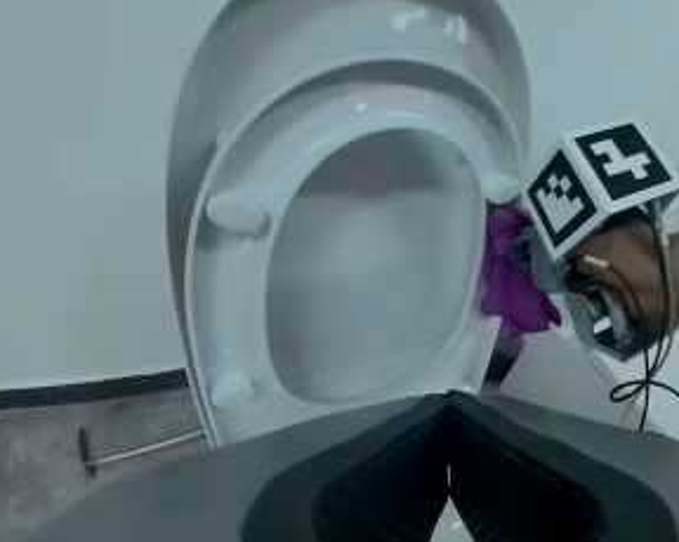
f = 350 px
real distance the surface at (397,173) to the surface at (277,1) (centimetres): 19.8
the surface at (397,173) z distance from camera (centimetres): 35.9
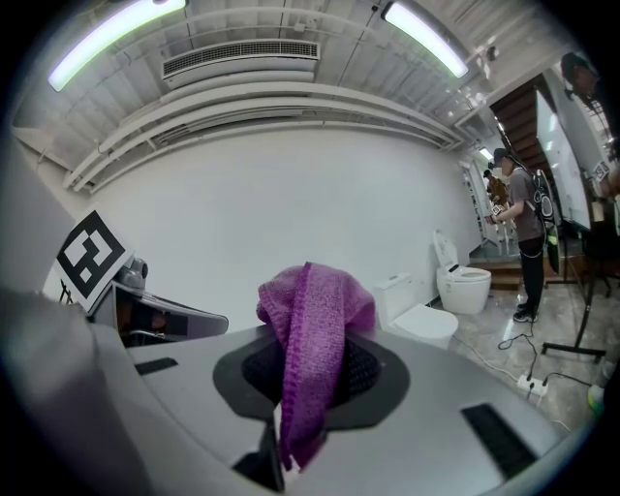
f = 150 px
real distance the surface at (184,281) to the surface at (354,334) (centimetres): 153.7
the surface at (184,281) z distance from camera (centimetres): 104.6
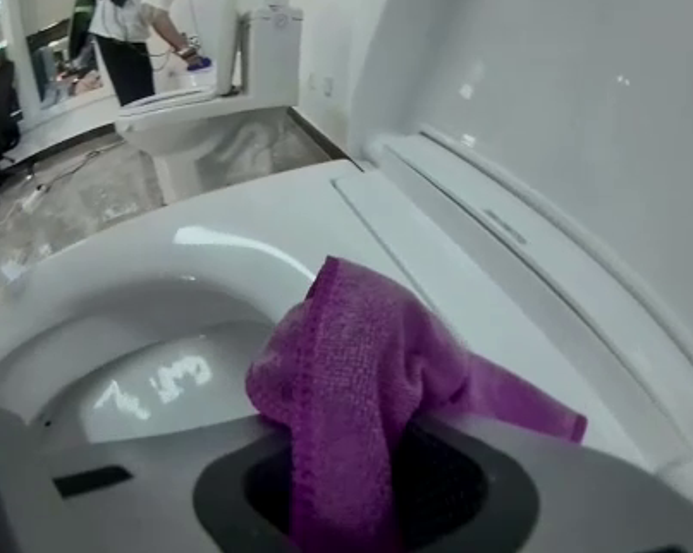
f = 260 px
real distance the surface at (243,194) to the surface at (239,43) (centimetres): 88.5
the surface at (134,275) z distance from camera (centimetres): 16.8
